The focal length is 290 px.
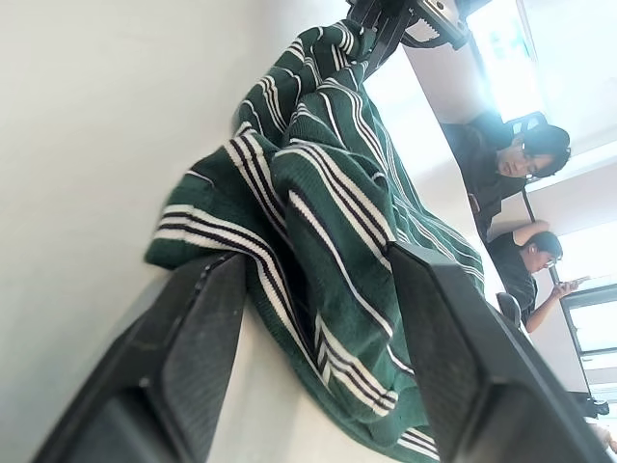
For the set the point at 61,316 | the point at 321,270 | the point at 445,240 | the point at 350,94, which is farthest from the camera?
the point at 445,240

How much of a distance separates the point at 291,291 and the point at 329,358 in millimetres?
25

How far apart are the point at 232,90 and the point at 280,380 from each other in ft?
0.409

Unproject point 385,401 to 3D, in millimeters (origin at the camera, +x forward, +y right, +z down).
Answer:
(105, 26, 57)

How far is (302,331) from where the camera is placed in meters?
0.099

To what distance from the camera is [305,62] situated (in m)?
0.164

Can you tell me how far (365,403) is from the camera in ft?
0.334

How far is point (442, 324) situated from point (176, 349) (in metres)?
0.056

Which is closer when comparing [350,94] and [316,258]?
[316,258]

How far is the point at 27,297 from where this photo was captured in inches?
2.55

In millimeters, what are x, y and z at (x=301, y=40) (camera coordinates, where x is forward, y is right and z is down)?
(171, -7, -117)

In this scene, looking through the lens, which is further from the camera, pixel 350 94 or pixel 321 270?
pixel 350 94

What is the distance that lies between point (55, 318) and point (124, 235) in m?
0.024

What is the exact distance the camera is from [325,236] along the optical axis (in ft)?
0.305

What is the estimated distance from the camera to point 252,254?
94 millimetres

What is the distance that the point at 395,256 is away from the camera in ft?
0.294

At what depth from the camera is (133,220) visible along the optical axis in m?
0.082

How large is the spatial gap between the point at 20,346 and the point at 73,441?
0.106 ft

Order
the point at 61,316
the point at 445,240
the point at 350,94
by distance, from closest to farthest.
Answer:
the point at 61,316 < the point at 350,94 < the point at 445,240

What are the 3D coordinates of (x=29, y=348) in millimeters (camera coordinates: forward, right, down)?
(63, -61, 23)

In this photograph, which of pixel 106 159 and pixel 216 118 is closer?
pixel 106 159

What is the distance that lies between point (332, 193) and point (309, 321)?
4.4cm

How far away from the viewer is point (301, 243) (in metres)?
0.094
